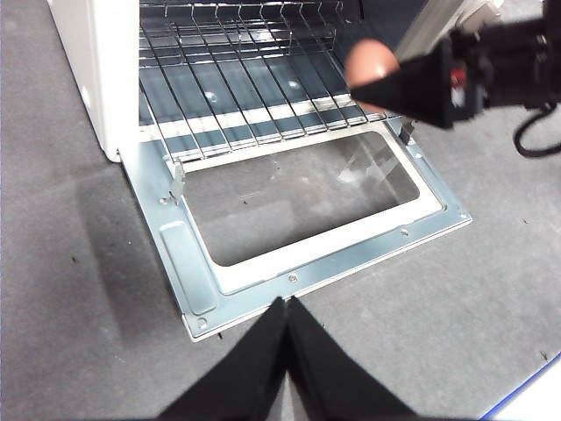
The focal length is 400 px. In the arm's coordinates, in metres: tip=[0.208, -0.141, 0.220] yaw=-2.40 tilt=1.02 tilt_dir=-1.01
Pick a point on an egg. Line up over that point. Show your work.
Egg: at (372, 62)
Spot straight below the gripper: (209, 417)
Gap right in the picture ≈ 0.085 m
Gap up in the picture ≈ 0.238 m
Picture right, in the arm's axes = (cos(yaw), sin(yaw)) = (cos(-2.40), sin(-2.40)) = (-0.737, -0.675)
Picture up, in the arm's axes = (-sin(yaw), cos(yaw)) = (0.675, -0.737)
Move = gap right · picture right + gap up · picture up = 0.085 · (-0.737, -0.675) + 0.238 · (0.675, -0.737) = (0.098, -0.233) m
New position = tip + move = (0.208, -0.141) + (0.098, -0.233) = (0.306, -0.374) m
Distance to move = √(0.098² + (-0.233)²) = 0.253 m
Lined up before moving (within 0.02 m)? 0.253 ≥ 0.02, so no
